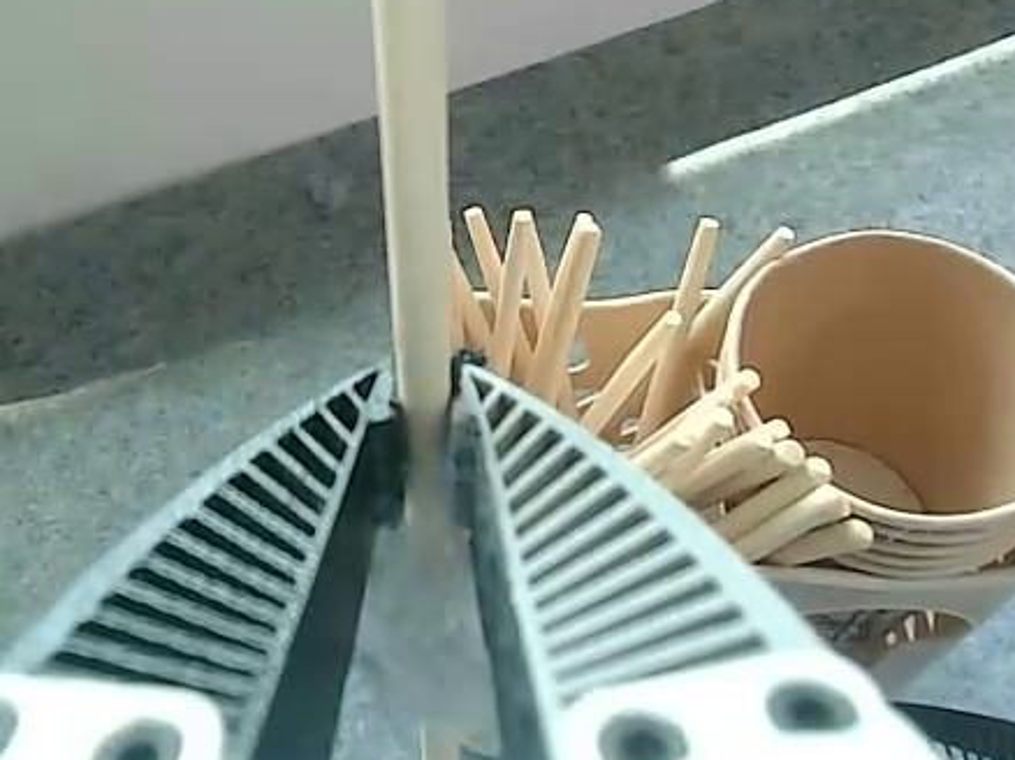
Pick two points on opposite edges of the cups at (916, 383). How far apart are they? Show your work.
Actual span: about 7.5 cm
Endpoints: (835, 236), (1009, 550)
Span in the image = sqrt((1009 - 835)^2 + (550 - 236)^2) = 359 px
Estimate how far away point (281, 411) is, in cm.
43.2
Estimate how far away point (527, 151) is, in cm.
52.6
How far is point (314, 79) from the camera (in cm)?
51.3
